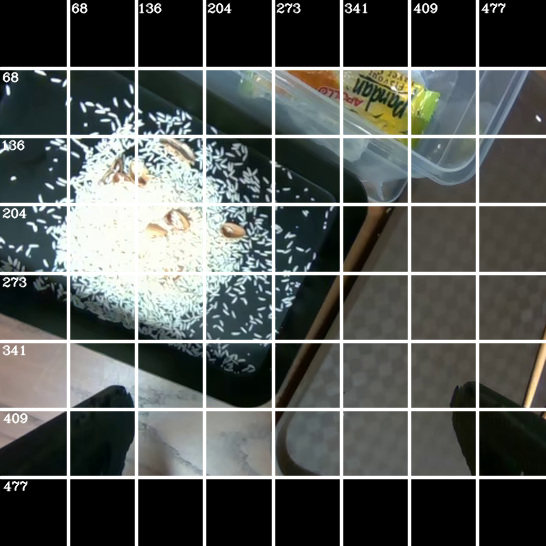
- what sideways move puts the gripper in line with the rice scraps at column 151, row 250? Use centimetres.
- left: 10 cm
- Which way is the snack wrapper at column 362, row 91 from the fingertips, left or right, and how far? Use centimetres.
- right: 5 cm
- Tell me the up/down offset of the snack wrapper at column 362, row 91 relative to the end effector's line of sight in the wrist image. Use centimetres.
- up: 7 cm
